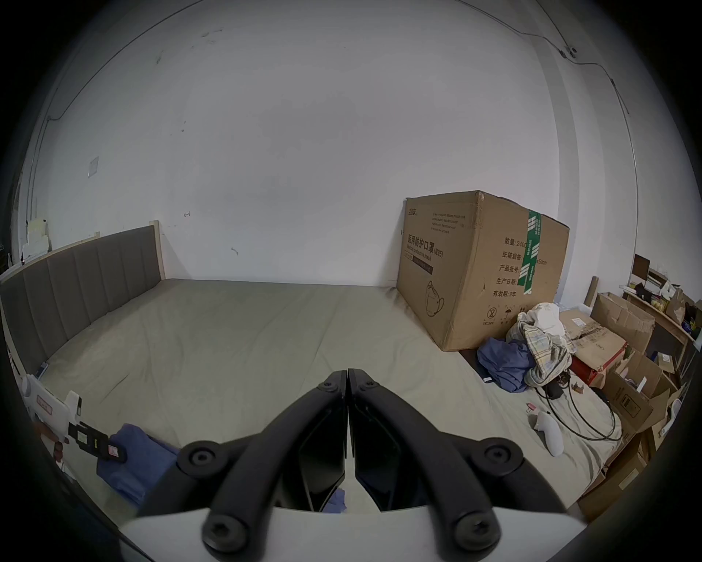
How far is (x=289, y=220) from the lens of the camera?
1.021 m

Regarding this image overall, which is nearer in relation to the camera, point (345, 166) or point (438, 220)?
point (438, 220)

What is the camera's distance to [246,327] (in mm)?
649

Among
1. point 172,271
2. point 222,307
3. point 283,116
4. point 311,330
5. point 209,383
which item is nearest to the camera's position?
point 209,383

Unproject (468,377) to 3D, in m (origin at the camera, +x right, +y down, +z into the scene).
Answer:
(0.330, 0.268, 0.483)

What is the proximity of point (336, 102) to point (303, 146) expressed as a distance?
0.307 m

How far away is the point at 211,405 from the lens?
0.334m

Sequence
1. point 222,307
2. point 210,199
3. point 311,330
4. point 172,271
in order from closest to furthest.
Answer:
point 311,330
point 222,307
point 210,199
point 172,271

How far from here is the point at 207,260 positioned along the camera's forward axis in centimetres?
104.1

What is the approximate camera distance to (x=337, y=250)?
43.14 inches

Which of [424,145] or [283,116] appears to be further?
[424,145]

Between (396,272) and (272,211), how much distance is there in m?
0.763

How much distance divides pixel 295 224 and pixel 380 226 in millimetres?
449

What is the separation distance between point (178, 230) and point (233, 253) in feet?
1.405

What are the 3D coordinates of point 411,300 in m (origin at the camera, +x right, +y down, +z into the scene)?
(0.277, 0.088, 0.926)

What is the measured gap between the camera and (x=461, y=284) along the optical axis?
0.550 m

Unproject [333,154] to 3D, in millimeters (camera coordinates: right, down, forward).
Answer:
(-89, -644, 930)

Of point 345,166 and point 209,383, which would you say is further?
point 345,166

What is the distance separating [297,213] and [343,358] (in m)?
0.771

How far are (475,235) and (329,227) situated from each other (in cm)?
73.8

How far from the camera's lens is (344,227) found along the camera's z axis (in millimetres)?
1059

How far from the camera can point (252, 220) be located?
3.285ft

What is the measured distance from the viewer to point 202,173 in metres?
0.876
